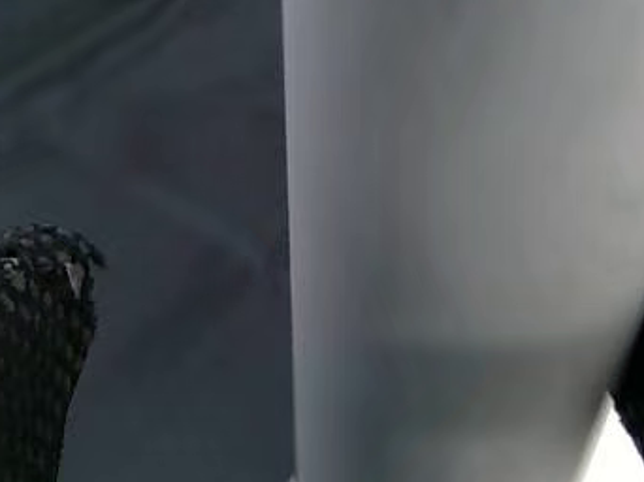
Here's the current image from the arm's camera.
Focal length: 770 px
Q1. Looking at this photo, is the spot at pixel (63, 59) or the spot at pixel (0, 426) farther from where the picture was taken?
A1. the spot at pixel (63, 59)

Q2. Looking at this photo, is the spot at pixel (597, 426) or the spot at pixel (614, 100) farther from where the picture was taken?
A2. the spot at pixel (597, 426)

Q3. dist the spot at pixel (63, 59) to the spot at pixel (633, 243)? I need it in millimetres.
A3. about 328 mm

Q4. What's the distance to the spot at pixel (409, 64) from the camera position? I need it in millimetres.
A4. about 62 mm

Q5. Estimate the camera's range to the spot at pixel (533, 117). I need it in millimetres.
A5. about 62 mm

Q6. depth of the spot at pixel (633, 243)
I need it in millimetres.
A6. about 70 mm

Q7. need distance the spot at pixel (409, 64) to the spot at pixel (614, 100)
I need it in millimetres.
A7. about 16 mm

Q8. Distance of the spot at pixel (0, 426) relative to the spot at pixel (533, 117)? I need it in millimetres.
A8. about 52 mm

